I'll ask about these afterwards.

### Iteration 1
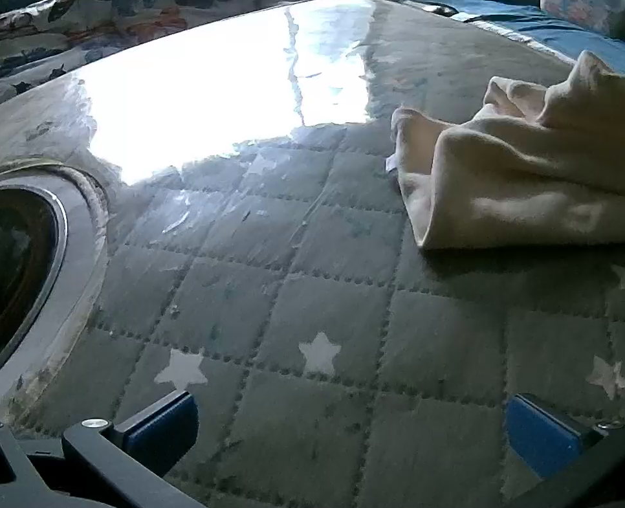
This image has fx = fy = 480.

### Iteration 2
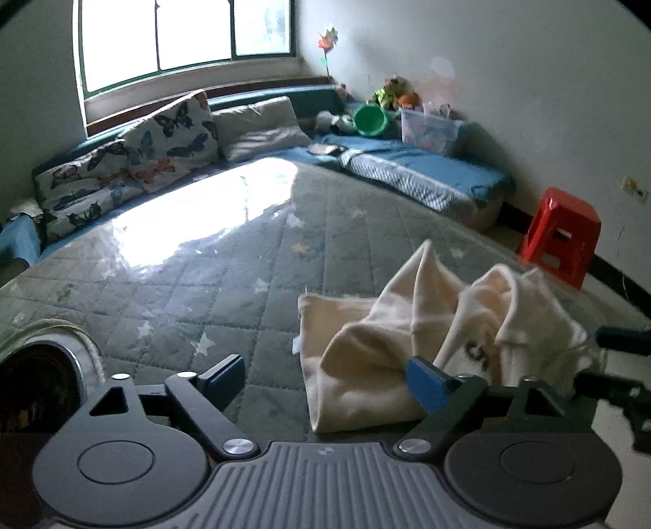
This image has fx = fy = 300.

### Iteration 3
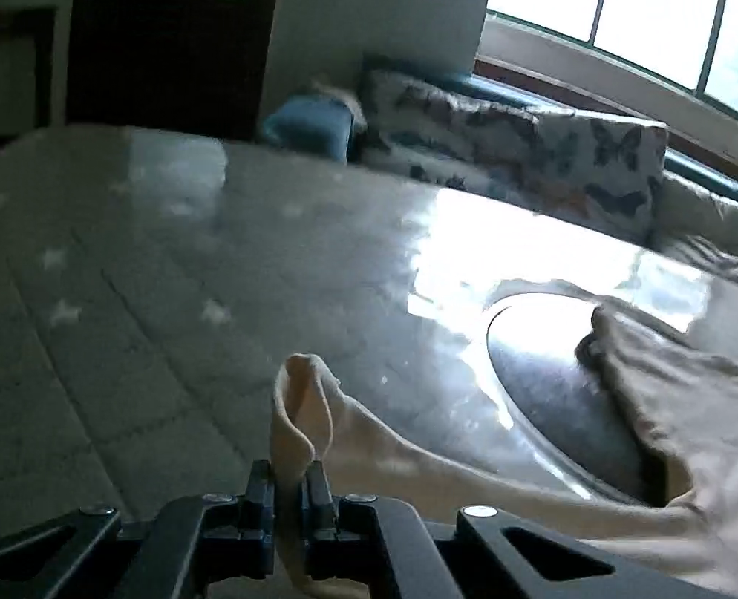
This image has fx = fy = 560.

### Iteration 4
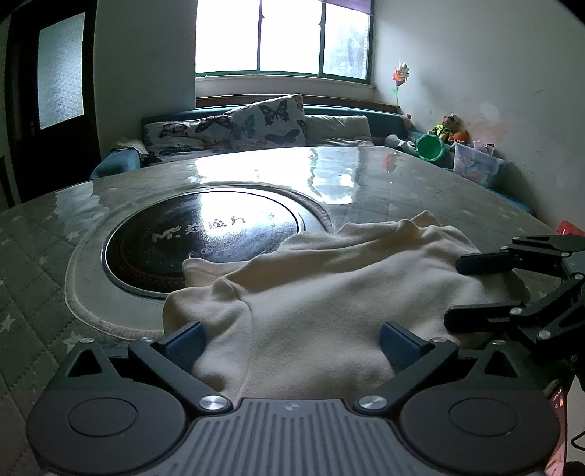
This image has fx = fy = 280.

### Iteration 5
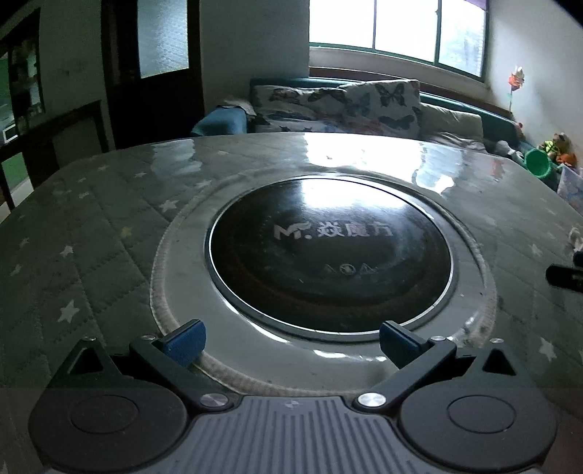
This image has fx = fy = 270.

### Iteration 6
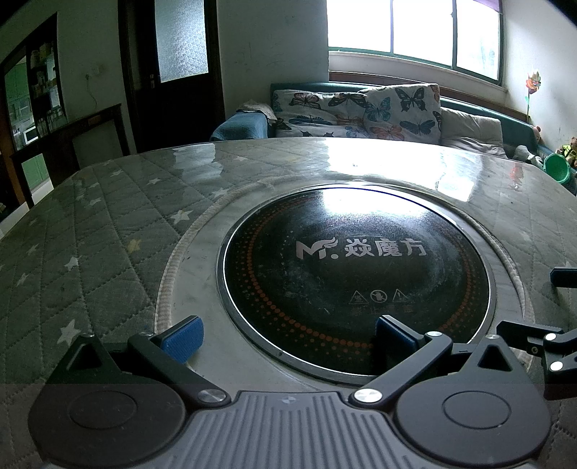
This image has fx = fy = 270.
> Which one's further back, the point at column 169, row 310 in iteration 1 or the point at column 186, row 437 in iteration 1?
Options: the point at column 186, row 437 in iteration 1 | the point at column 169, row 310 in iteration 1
the point at column 169, row 310 in iteration 1
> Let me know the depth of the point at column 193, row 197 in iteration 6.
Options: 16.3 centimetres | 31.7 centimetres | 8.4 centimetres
31.7 centimetres
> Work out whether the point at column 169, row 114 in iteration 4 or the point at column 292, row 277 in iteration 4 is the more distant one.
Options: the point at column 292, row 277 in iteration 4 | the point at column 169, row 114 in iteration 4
the point at column 169, row 114 in iteration 4
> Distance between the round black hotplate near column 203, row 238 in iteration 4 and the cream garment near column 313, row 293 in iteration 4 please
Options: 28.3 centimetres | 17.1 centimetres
17.1 centimetres
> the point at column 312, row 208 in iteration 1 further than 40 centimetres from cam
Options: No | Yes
No
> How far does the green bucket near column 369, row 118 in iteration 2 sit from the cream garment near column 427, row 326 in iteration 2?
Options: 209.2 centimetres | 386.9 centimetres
209.2 centimetres
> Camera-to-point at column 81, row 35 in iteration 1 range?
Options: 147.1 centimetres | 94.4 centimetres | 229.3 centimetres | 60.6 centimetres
147.1 centimetres
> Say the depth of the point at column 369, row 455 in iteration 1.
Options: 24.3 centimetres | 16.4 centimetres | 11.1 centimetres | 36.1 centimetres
16.4 centimetres
